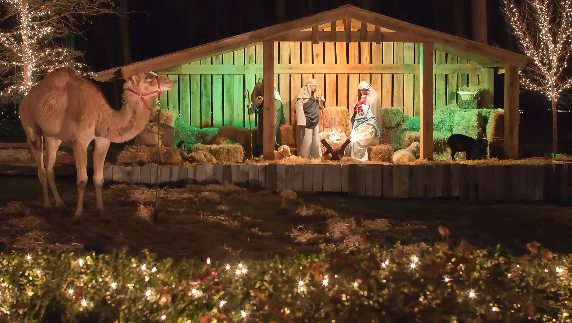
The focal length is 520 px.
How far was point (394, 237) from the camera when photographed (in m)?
6.84

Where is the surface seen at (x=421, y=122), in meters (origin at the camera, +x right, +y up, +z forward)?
(3.16, 0.92, 12.09)

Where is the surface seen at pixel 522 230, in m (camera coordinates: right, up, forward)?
(3.36, -0.98, 7.33)

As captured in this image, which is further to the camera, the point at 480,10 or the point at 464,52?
the point at 480,10

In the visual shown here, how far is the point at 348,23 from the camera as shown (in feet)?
38.8

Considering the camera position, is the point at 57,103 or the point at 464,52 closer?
the point at 57,103

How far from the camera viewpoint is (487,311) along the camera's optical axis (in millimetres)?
3877

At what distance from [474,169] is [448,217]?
205cm

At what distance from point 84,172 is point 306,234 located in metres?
3.25

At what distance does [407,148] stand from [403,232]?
5.70m

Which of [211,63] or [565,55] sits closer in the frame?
[211,63]

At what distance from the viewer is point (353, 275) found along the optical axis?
4.17 metres

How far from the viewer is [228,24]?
1294 inches

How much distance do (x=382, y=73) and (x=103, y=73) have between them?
8039 millimetres

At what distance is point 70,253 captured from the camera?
457 centimetres

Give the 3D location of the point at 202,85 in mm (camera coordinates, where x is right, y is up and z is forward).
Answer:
(-2406, 2175, 14812)

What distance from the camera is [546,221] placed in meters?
7.77

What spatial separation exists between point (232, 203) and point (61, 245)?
3202 millimetres

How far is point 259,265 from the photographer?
434 centimetres

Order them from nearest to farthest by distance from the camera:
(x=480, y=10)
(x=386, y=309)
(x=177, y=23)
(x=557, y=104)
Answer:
(x=386, y=309)
(x=480, y=10)
(x=557, y=104)
(x=177, y=23)

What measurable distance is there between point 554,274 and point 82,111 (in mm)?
6095

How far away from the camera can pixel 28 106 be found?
7.73 metres

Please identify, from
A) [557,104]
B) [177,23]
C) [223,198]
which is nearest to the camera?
[223,198]
